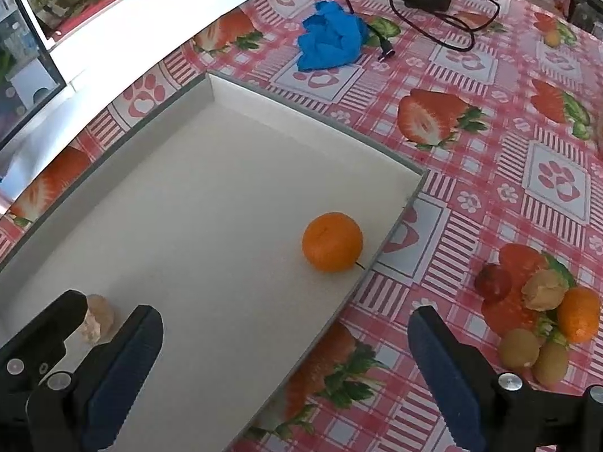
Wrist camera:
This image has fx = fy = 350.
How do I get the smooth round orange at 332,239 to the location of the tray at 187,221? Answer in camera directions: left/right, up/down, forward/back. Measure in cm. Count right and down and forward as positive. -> (-9.6, -0.8, 5.0)
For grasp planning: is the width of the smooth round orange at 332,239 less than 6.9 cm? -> Yes.
